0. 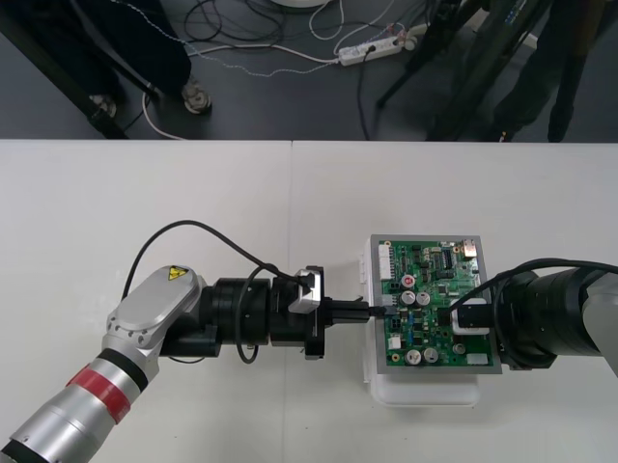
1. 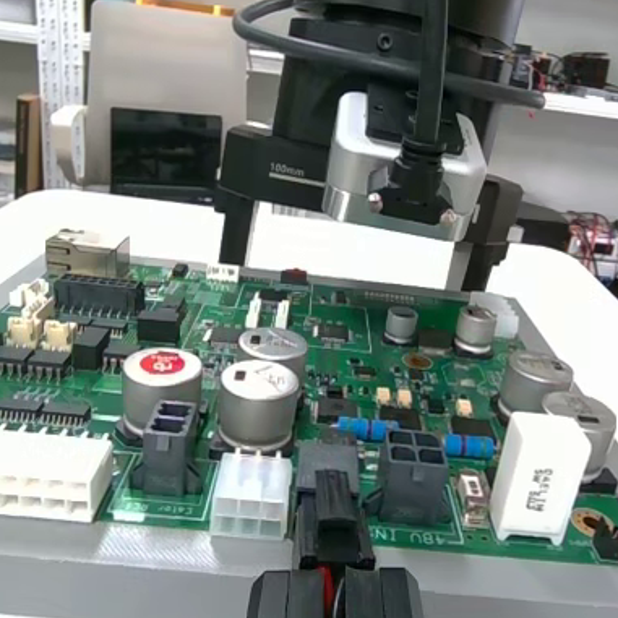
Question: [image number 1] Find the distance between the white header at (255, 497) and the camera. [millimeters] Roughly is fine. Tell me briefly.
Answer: About 123mm from the camera.

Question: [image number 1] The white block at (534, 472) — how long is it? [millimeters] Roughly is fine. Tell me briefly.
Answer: Around 26mm long.

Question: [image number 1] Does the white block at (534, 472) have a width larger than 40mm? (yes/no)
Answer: no

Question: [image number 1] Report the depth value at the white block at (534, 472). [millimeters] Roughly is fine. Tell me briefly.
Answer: The white block at (534, 472) sits about 128mm away.

